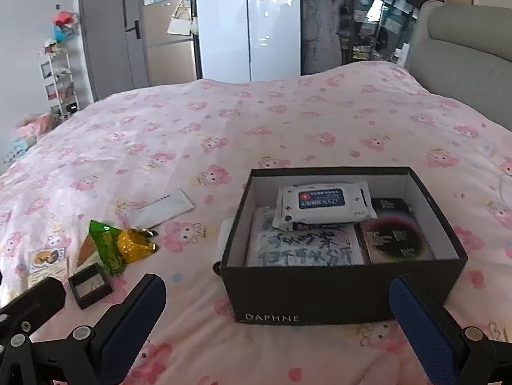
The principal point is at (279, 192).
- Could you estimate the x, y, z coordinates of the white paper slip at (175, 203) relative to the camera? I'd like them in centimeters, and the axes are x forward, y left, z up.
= (53.2, 21.2, -1.2)
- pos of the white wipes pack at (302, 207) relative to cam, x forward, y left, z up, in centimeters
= (42.9, -4.2, -1.5)
